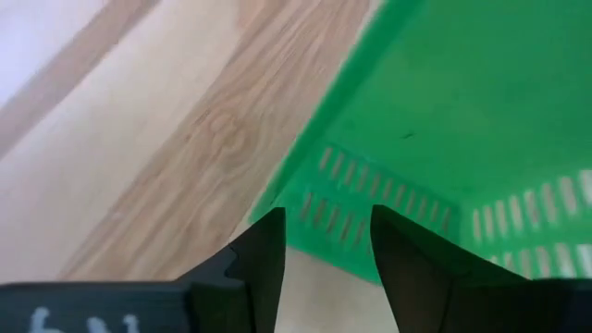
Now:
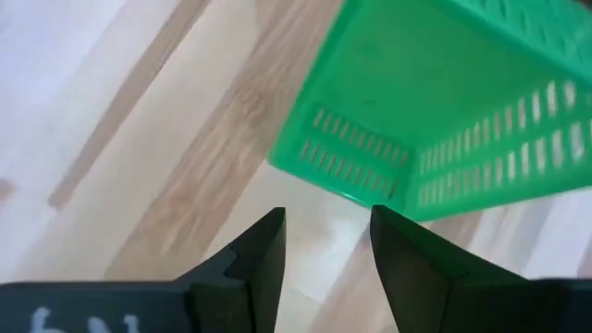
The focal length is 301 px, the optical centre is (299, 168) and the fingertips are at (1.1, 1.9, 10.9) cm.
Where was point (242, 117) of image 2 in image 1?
[211, 155]
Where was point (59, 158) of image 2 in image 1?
out of view
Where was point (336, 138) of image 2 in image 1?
[350, 188]
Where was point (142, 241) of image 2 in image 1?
out of view
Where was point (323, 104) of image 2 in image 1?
[335, 139]
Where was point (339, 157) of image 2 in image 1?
[356, 217]
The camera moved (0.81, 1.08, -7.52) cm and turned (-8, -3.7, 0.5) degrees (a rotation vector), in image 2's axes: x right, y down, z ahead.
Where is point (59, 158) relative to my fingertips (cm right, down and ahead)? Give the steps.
In image 1: out of view, so can't triangulate
Estimated depth: about 19.0 cm
Right of the camera: about -15.3 cm
Down from the camera: about -0.6 cm
Offset = (right, down, depth) - fingertips = (-15.3, -0.6, 19.0) - (1.1, 1.9, 10.9) = (-16.4, -2.5, 8.1) cm
Between the fingers? no
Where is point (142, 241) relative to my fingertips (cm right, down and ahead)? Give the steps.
In image 1: out of view, so can't triangulate
Estimated depth: about 19.3 cm
Right of the camera = (x - centre x) * depth / focal length = (142 - 299) * 19.3 / 301 = -10.1 cm
Down from the camera = (y - centre y) * depth / focal length = (241 - 168) * 19.3 / 301 = 4.7 cm
Offset = (right, down, depth) - fingertips = (-10.1, 4.7, 19.3) - (1.1, 1.9, 10.9) = (-11.2, 2.8, 8.4) cm
Between the fingers? no
